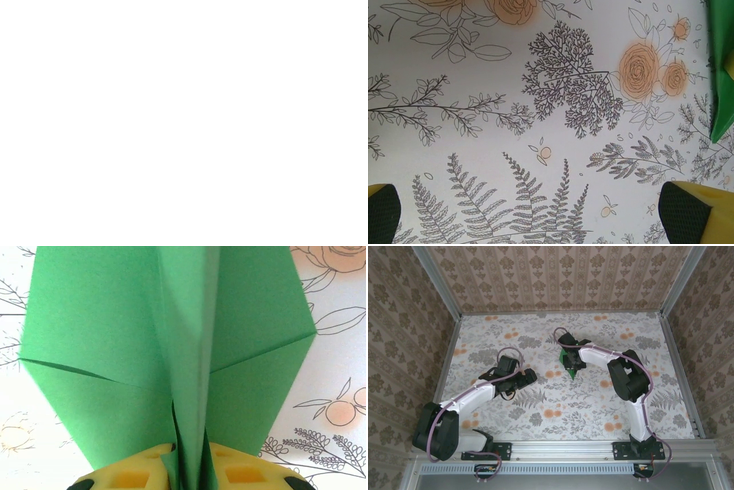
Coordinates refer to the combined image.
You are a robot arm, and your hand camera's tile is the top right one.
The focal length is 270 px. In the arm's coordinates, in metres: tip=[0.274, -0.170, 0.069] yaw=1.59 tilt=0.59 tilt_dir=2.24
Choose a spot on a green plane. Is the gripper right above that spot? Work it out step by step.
Green plane: pixel (726, 21)
Where the gripper would land: (477, 151)
Offset right in the picture ≈ 0.202 m
Offset up in the picture ≈ 0.079 m
Picture right, in the arm's axes = (cos(yaw), sin(yaw)) = (cos(1.59), sin(1.59)) = (-0.019, 1.000)
Picture up, in the arm's axes = (-sin(yaw), cos(yaw)) = (-1.000, -0.019)
Move = offset right * picture right + offset up * picture up = 0.202 * (-0.019, 1.000) + 0.079 * (-1.000, -0.019) = (-0.083, 0.200) m
New position = tip + move = (0.274, -0.170) + (-0.083, 0.200) = (0.191, 0.030) m
Length of the move = sqrt((-0.083)^2 + 0.200^2) = 0.217 m
Lined up (within 0.02 m)? 0.217 >= 0.02, so no
